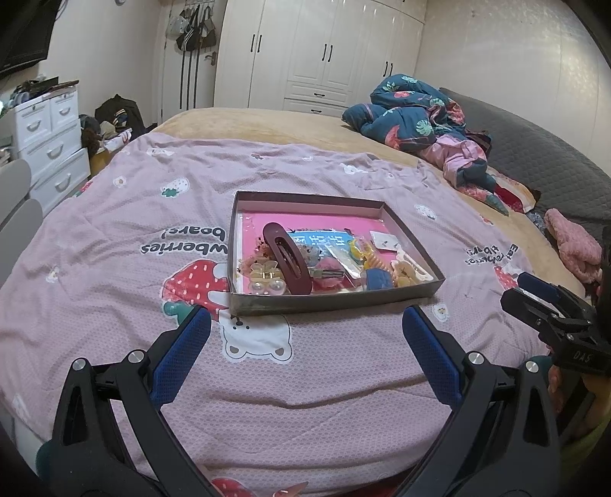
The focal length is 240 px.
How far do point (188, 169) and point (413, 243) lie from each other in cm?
50.6

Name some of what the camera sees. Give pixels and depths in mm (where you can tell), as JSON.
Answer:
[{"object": "maroon hair clip", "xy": [286, 258], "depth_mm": 294}, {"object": "pink bedspread", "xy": [115, 214], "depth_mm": 318}, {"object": "blue printed card", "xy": [317, 241]}, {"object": "brown-walled tray", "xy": [336, 300], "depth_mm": 265}]

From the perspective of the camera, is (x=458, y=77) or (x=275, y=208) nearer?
(x=275, y=208)

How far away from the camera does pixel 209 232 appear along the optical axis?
33.5cm

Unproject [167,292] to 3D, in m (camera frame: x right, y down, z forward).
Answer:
(-0.167, 0.059, 0.246)

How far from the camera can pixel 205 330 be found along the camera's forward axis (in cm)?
10.2

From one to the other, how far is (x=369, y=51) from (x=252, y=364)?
3.12 metres

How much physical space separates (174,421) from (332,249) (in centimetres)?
29.5

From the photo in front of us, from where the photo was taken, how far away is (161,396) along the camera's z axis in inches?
2.22

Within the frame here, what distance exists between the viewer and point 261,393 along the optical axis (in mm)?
181

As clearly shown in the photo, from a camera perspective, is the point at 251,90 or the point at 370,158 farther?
the point at 251,90

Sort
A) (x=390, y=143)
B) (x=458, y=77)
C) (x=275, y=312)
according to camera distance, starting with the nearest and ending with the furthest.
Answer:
1. (x=275, y=312)
2. (x=390, y=143)
3. (x=458, y=77)

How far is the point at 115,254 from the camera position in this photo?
26.5cm

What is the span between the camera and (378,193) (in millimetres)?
558

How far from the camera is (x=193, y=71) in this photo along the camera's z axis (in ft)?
7.24

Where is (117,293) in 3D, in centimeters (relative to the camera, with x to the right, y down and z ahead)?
(-23.0, 6.1, 21.5)

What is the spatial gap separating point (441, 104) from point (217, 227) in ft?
4.62

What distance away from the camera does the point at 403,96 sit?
1160 millimetres
